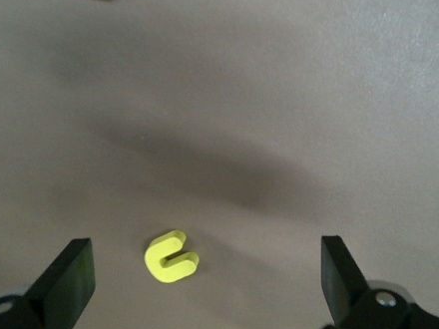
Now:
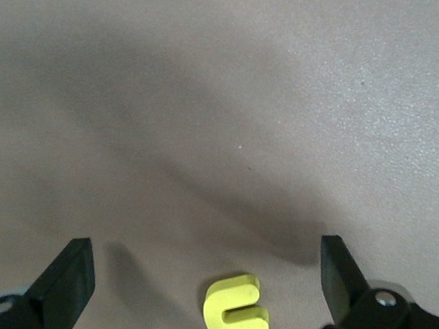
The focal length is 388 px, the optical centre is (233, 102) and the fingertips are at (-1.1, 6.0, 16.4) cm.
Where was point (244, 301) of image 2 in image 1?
[173, 250]
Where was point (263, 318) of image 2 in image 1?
[191, 259]
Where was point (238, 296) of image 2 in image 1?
[169, 247]
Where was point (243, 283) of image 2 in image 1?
[170, 237]
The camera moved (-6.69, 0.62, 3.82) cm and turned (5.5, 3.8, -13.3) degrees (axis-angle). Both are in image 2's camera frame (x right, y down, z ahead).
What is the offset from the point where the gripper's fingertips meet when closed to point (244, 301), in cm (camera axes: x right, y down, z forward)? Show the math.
Same point in image 1: (173, 250)
Lens distortion: small
With the camera's turn undone = (173, 250) rotated by (-5.5, -3.8, 13.3) degrees = (105, 275)
Shift in x = 105 − 244 = -139 px
Pixels from centre = 105 − 233 = -128 px
Depth = (focal length × move right − pixels from centre × move ahead) / shift = (388 × (-6.69) − (-128) × 3.82) / (-139) = (-2595.72 − (-488.96)) / (-139) = -2106.76 / (-139) = 15.2 cm
Right of the camera = (x − centre x) × depth / focal length = (244 − 233) × 15.2 / 388 = 0.4 cm
Down from the camera = (y − centre y) × depth / focal length = (301 − 102) × 15.2 / 388 = 7.8 cm
Offset = (right, down, depth) − fingertips = (0.4, 7.8, 15.2) − (-1.1, 6.0, 16.4) = (1.5, 1.8, -1.2) cm
Would closing now pinch that exact spot? maybe
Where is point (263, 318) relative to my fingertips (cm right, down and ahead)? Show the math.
Same point in image 1: (191, 259)
Lens distortion: small
With the camera's turn undone = (191, 259) rotated by (-5.5, -3.8, 13.3) degrees = (121, 288)
Shift in x = 121 − 263 = -142 px
Pixels from centre = 121 − 233 = -112 px
Depth = (focal length × move right − pixels from centre × move ahead) / shift = (388 × (-6.69) − (-112) × 3.82) / (-142) = (-2595.72 − (-427.84)) / (-142) = -2167.88 / (-142) = 15.3 cm
Right of the camera = (x − centre x) × depth / focal length = (263 − 233) × 15.3 / 388 = 1.2 cm
Down from the camera = (y − centre y) × depth / focal length = (318 − 102) × 15.3 / 388 = 8.5 cm
Offset = (right, down, depth) − fingertips = (1.2, 8.5, 15.3) − (-1.1, 6.0, 16.4) = (2.3, 2.5, -1.1) cm
Would closing now pinch that exact spot? no
